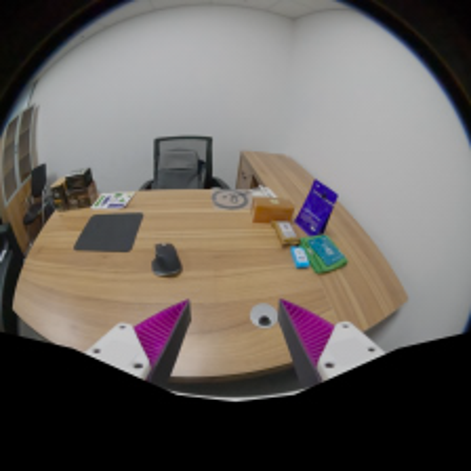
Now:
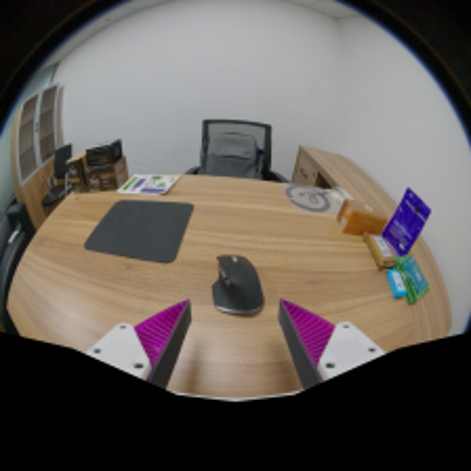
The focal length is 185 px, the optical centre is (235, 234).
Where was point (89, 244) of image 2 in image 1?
[77, 247]
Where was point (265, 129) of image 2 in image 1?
[207, 141]
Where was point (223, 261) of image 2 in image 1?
[157, 247]
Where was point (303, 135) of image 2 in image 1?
[248, 140]
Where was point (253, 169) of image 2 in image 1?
[196, 177]
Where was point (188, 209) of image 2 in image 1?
[139, 217]
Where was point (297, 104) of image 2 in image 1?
[242, 111]
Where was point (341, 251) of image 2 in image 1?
[247, 235]
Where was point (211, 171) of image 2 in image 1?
[161, 183]
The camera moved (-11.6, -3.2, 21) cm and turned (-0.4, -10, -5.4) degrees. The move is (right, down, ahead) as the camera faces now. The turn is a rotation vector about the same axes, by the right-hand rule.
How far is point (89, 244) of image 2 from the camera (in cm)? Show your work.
In image 1: (77, 247)
Lens distortion: too large to triangulate
Depth by eye ~ 33.5 cm
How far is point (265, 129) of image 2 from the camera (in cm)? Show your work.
In image 1: (207, 141)
Lens distortion: too large to triangulate
Depth by eye ~ 99.4 cm
